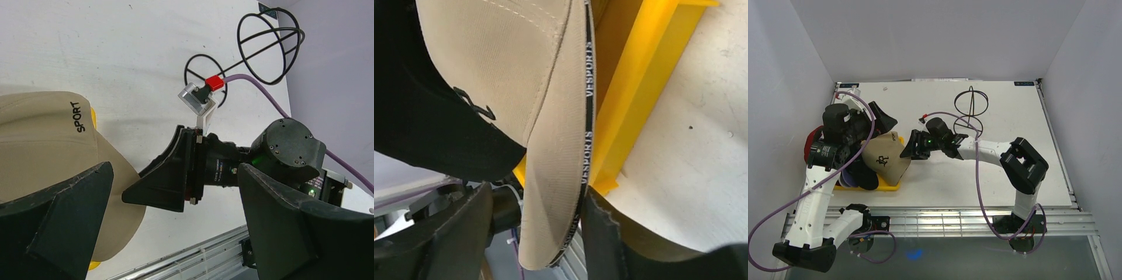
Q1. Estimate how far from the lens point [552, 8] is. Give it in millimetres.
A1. 128

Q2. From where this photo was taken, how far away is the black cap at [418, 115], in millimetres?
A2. 280

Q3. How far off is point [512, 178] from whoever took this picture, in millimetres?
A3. 457

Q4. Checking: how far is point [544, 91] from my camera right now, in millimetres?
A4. 146

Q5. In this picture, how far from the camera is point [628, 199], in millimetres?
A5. 267

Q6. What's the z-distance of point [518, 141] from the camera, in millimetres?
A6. 183

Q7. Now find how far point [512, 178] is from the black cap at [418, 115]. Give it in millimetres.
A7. 205

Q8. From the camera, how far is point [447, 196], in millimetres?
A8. 364

